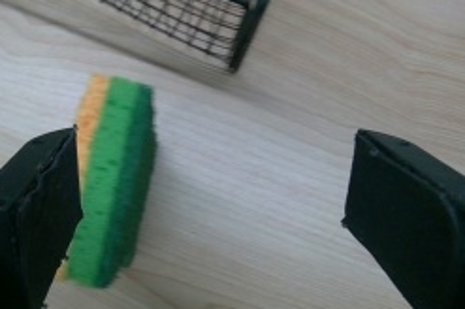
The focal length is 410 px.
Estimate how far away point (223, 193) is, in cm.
23.9
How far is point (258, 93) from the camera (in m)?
0.254
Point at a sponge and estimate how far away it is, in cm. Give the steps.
Position in the image: (115, 176)
Edge pixels: (97, 287), (122, 78)
Size in pixels = sqrt((122 - 97)^2 + (287 - 78)^2) = 210 px
Physical size ≈ 7.5 cm
Depth = focal length * physical size / size in pixels = 410 * 7.5 / 210 = 14.6 cm
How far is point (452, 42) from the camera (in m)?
0.260
